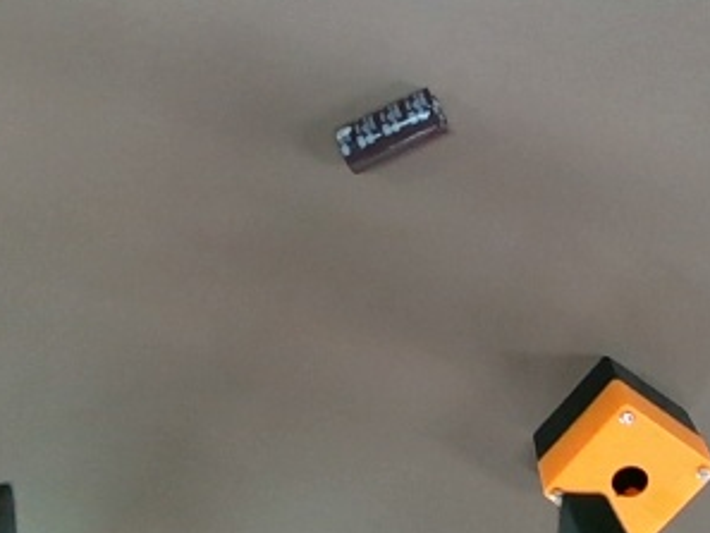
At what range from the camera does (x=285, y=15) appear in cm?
53.6

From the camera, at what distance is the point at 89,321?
0.620 meters

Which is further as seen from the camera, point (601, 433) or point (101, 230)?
point (101, 230)

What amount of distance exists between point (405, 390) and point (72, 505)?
255 mm

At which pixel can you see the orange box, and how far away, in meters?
[625, 462], 0.555 meters

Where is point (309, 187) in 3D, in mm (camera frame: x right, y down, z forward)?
(-28, -50, 574)

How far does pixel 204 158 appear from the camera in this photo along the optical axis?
22.55 inches

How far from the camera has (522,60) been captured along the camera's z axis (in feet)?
1.758

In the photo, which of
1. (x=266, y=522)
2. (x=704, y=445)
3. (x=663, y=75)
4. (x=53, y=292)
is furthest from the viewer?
(x=266, y=522)

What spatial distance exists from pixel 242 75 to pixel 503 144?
16.3 cm

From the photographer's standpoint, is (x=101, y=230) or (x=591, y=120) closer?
(x=591, y=120)

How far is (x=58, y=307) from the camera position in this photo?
617mm

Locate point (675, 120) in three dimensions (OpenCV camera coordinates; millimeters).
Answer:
(190, -87, 543)

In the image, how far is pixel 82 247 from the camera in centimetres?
60.0

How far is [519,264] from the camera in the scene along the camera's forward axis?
0.582 metres

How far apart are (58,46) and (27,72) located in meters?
0.027

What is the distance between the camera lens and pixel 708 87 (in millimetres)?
534

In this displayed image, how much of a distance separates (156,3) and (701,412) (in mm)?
431
